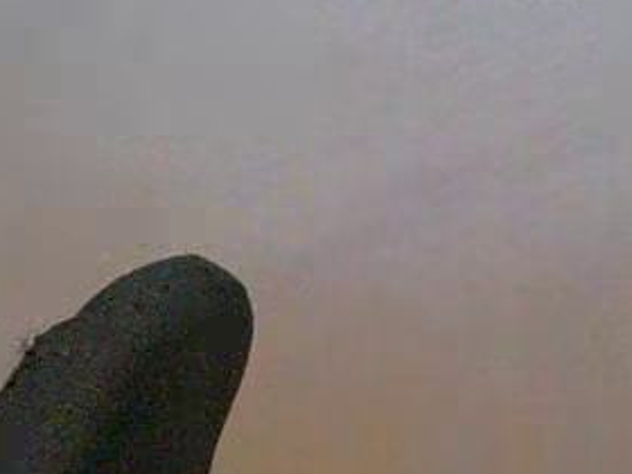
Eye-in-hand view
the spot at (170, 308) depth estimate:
0.089 m
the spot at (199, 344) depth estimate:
0.091 m
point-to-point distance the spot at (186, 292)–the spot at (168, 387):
0.012 m
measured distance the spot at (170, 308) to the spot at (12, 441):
0.021 m
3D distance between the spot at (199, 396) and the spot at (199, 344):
0.005 m
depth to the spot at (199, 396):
0.090 m
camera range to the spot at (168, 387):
0.083 m
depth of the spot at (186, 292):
0.093 m
